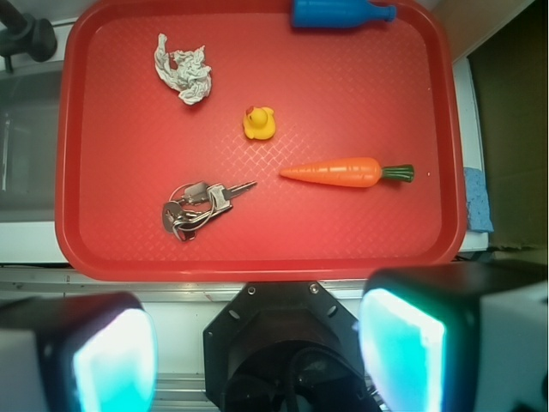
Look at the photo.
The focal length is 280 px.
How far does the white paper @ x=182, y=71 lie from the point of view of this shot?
25.6cm.

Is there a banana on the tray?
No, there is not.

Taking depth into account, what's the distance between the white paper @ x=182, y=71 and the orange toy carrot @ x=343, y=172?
17.7cm.

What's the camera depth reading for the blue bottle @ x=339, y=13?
27.2cm.

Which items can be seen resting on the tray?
A crumpled piece of paper, a blue bottle, a yellow toy duck, a carrot and a bunch of keys are visible.

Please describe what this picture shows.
The picture shows a top-down view, from a camera mounted above a gripper, of a red tray holding several small objects.

